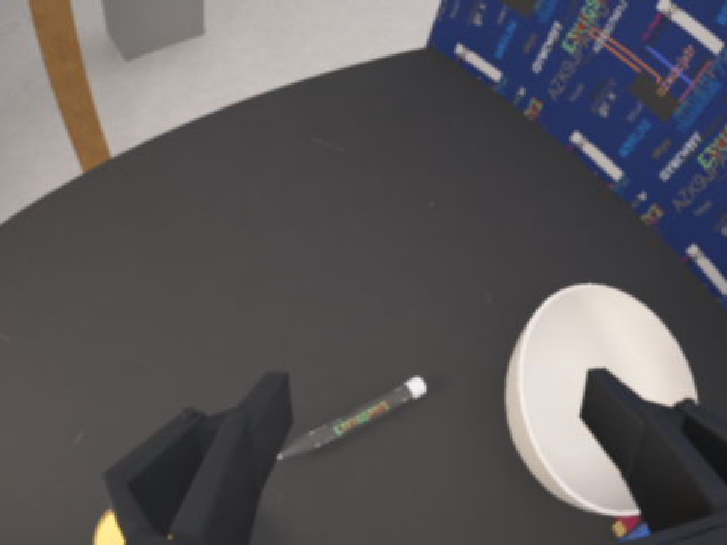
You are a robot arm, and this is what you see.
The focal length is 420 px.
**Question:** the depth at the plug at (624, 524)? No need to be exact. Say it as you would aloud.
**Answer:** twenty-six centimetres

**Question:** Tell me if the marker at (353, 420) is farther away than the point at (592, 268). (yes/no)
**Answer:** no

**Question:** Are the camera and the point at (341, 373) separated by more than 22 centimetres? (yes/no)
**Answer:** yes

